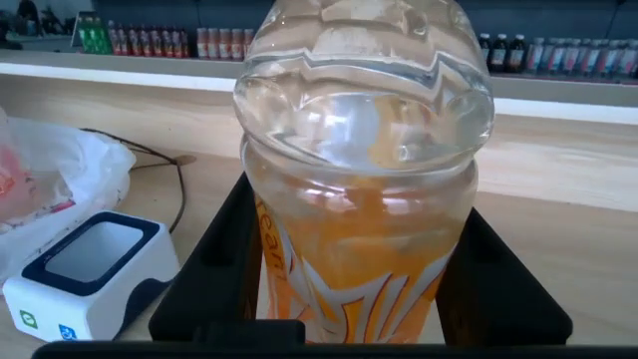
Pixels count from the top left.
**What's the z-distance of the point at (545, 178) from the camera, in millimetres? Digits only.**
478

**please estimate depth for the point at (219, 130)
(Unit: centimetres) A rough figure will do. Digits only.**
64

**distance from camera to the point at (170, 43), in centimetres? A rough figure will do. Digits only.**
188

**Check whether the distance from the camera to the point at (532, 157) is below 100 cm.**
Yes.

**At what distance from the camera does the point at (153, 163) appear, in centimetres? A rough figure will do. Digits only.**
63

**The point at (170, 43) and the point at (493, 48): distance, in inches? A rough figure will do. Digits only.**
68

